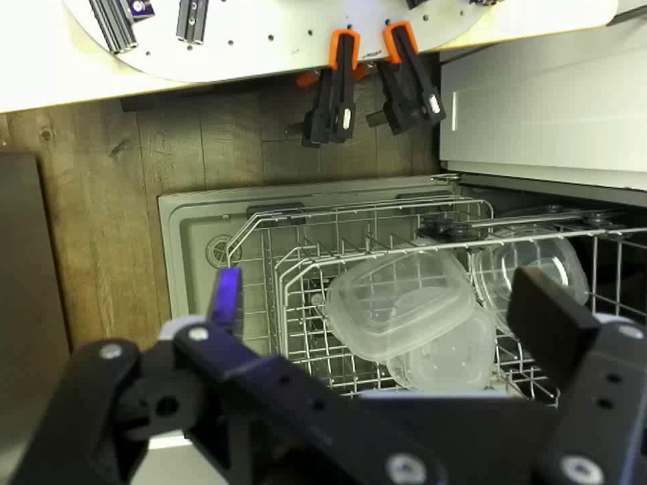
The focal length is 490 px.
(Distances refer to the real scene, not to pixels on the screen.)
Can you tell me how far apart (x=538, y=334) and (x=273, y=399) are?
9.4 cm

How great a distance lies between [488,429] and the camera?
90 millimetres

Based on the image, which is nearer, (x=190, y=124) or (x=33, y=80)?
(x=33, y=80)

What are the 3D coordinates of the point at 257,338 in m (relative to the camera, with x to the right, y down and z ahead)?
(-0.151, 0.220, 1.122)

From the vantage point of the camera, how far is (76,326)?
115.7 centimetres

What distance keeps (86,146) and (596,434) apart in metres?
1.186

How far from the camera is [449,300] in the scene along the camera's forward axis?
719mm

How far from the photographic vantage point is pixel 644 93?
2.131 ft

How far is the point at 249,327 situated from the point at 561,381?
101.3 cm

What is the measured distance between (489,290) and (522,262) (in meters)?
0.073

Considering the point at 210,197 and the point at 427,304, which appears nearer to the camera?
the point at 427,304

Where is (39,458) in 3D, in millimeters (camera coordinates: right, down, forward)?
(-45, 35, 76)

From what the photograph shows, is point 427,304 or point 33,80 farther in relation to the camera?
point 427,304

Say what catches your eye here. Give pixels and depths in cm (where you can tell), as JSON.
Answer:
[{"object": "smaller pale dish", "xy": [451, 353], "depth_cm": 76.1}, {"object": "grey wire rack", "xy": [389, 247]}, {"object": "clear round container", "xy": [532, 259]}]

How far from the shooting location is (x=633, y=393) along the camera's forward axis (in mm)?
92

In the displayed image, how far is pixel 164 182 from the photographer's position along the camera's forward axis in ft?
3.729

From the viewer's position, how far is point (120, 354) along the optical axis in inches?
4.07

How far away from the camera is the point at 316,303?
2.747ft
